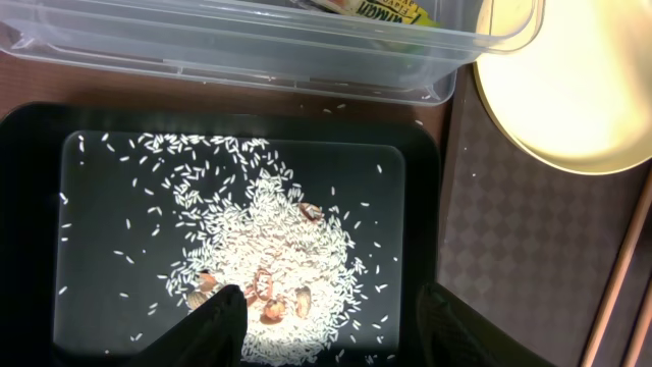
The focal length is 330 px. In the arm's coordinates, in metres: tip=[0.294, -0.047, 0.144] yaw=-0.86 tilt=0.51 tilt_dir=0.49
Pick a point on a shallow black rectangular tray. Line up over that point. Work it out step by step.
Shallow black rectangular tray: at (37, 127)
Spot straight below the gripper: (302, 237)
Offset right in the image: about -0.169 m
Offset up in the image: about 0.072 m
Image right, in the arm's axes = (cos(yaw), sin(yaw)) = (cos(-0.86), sin(-0.86)) = (0.652, -0.758)
Image up, in the arm's axes = (-sin(yaw), cos(yaw)) = (0.758, 0.652)
Move = offset right * image right + offset up * image up = -0.169 * (0.652, -0.758) + 0.072 * (0.758, 0.652) = (-0.056, 0.175) m
New position = tip + move = (0.294, -0.047) + (-0.056, 0.175) = (0.238, 0.128) m
Length of the move = sqrt((-0.056)^2 + 0.175^2) = 0.184 m
Already lined up (within 0.02 m)? 0.184 >= 0.02, so no
